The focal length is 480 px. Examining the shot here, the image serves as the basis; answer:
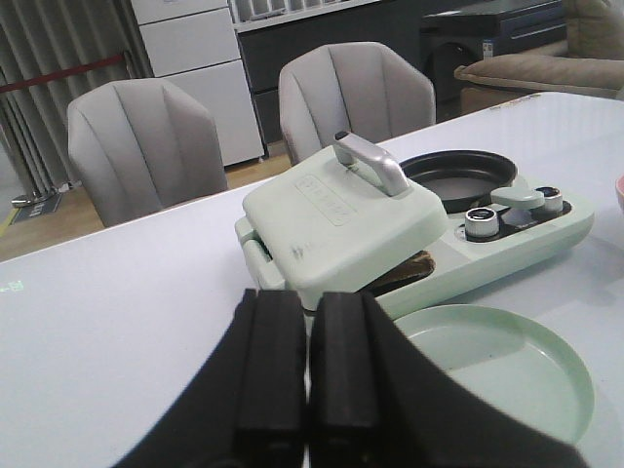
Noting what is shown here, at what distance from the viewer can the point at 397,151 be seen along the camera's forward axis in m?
0.967

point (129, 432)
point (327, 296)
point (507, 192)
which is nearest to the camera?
point (327, 296)

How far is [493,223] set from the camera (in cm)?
49.7

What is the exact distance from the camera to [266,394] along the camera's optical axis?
0.254ft

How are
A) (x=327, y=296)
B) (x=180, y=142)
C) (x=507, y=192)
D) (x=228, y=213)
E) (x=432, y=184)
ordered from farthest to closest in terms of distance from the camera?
(x=180, y=142)
(x=228, y=213)
(x=432, y=184)
(x=507, y=192)
(x=327, y=296)

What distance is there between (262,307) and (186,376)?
1.397ft

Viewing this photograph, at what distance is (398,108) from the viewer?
4.796 feet

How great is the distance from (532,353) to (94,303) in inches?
21.36

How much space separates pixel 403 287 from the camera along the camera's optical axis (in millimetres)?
454

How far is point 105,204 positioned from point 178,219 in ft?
2.715

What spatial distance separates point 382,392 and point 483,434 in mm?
20

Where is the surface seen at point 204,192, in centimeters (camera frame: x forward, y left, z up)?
(179.4, 40.7, 7.4)

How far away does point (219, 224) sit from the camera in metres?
0.812

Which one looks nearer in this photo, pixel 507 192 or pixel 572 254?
pixel 507 192

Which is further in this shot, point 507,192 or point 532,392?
point 507,192

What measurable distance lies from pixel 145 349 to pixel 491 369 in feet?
1.200

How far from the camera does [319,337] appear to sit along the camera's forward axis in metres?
0.101

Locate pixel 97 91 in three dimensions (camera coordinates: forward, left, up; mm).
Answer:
(1640, 735, 412)

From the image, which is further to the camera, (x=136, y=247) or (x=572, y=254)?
(x=136, y=247)

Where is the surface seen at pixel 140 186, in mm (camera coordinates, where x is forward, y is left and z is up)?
(1699, 609, 91)

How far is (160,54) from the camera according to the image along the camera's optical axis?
308.5 centimetres

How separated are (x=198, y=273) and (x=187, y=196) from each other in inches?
46.02

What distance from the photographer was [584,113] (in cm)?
96.2
